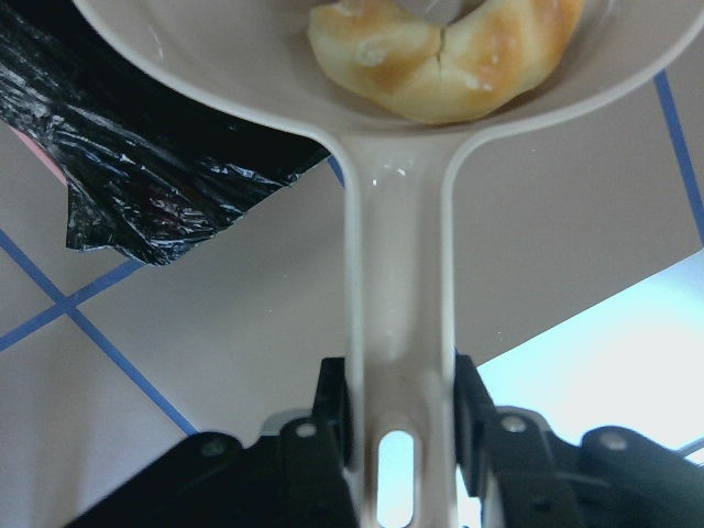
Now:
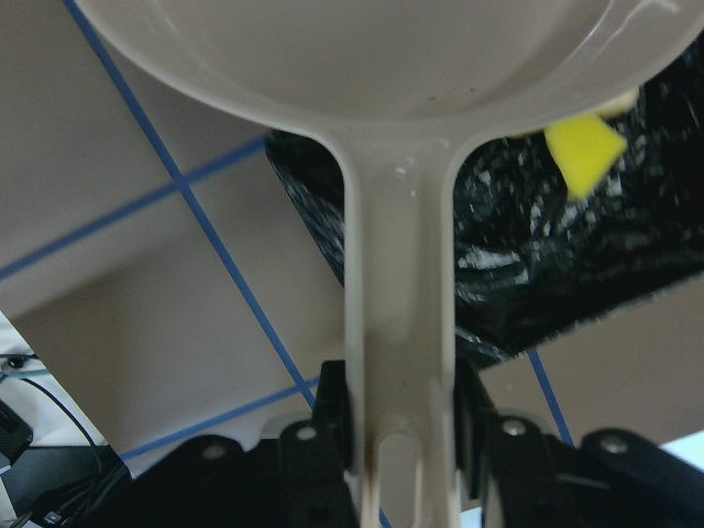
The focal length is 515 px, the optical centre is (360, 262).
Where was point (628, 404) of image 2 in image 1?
[517, 300]
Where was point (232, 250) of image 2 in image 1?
out of view
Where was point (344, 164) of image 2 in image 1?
moved
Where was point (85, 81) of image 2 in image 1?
out of view
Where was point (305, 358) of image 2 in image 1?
[71, 281]
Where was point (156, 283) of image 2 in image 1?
out of view
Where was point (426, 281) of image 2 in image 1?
moved
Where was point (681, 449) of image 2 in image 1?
[591, 352]
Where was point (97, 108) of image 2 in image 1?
out of view
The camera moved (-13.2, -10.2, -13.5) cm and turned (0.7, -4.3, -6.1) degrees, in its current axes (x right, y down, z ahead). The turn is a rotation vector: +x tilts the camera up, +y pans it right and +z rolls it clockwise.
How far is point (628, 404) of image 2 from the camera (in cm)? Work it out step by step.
Match in image 1: (517, 300)
Lens distortion: small
With the camera's turn undone = (517, 300) rotated by (-0.7, 4.3, 6.1) degrees = (555, 326)
Shift in y = 326 − 404 = -78 px
Pixels from centre = 326 − 262 = 64 px
Depth = (focal length × move down − pixels from centre × move ahead) / shift = (515 × (-10.2) − 64 × (-13.5)) / (-78) = (-5253 − (-864)) / (-78) = -4389 / (-78) = 56.3 cm
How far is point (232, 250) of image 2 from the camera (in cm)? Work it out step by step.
Match in image 1: out of view, so can't triangulate
Depth ≈ 49.1 cm
